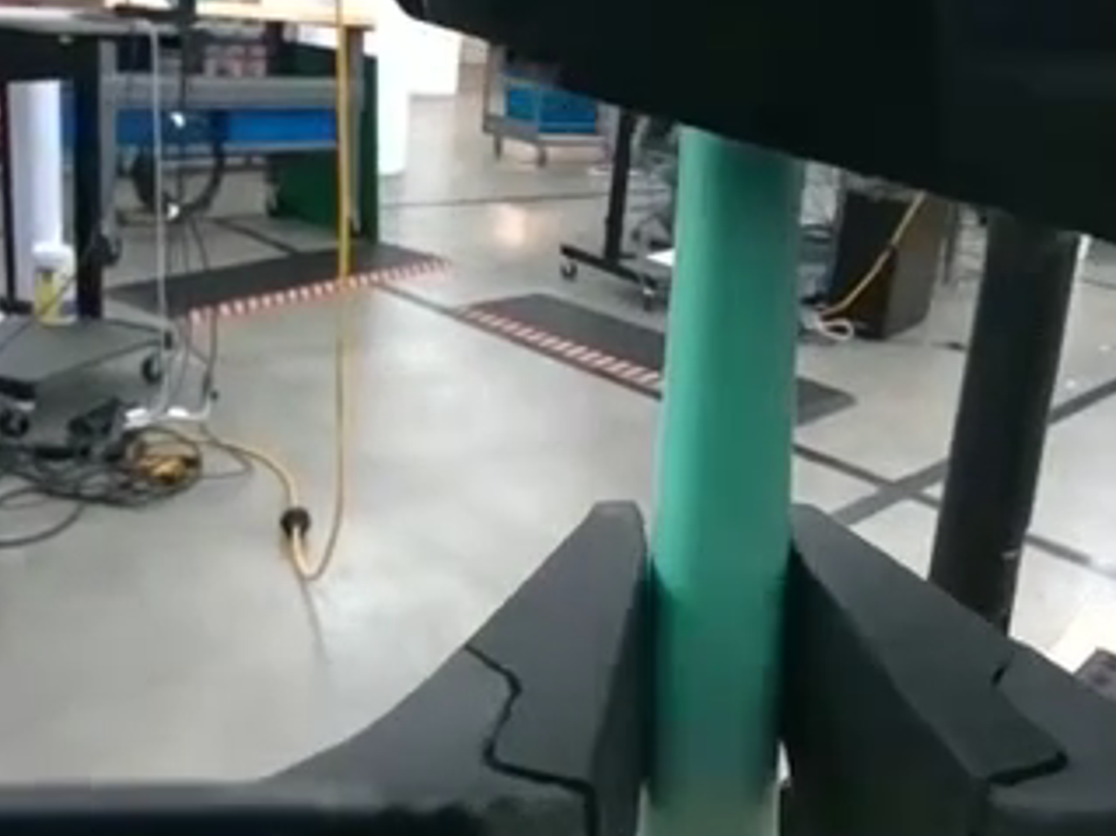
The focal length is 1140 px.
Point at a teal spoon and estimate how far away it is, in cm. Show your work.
Position in the image: (722, 379)
Opposite edges: (648, 550), (787, 555)
Size in the image = √((787 - 648)² + (555 - 550)²) = 139 px
Actual size ≈ 1.1 cm
Distance from the camera = focal length × actual size / size in the image = 1140 × 1.1 / 139 = 9.0 cm
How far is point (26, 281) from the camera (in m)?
3.23
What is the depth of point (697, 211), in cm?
8.8
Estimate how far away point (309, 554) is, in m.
2.34
